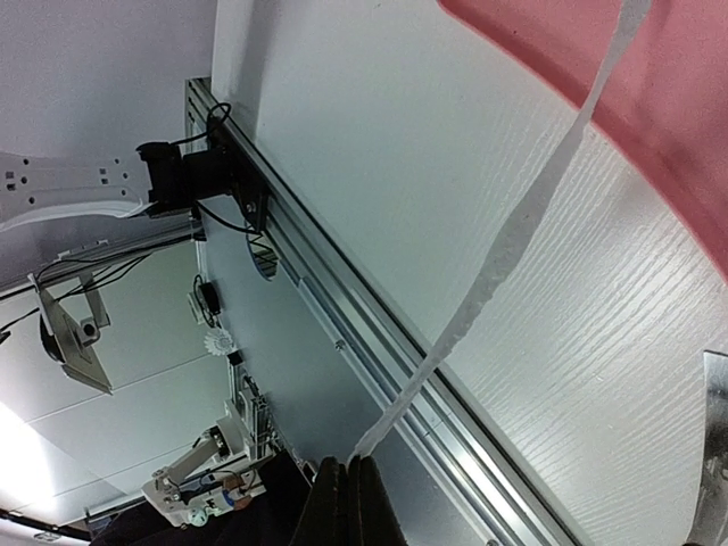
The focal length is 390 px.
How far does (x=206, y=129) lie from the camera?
516 mm

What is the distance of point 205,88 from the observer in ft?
1.786

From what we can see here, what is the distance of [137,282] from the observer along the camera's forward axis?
48.99 inches

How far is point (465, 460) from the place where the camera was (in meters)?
0.281

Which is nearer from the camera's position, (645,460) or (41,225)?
(645,460)

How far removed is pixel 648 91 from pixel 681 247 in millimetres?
68

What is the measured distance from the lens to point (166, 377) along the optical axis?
5.112ft

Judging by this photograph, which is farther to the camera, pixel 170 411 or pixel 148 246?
pixel 170 411

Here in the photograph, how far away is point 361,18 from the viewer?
24.3 cm

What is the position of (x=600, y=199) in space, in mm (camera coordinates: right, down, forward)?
(114, -35, 157)

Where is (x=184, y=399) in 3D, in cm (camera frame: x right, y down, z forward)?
(-83.9, 61.8, 173.5)

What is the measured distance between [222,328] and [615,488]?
2.744 feet

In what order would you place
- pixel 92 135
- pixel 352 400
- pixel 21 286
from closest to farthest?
pixel 352 400, pixel 92 135, pixel 21 286

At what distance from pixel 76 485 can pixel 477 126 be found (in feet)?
8.440

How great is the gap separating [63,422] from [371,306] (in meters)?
1.728

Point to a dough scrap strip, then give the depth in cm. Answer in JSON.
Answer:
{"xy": [512, 240], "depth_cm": 20.0}

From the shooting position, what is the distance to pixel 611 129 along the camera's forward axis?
0.454 feet

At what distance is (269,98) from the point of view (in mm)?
392
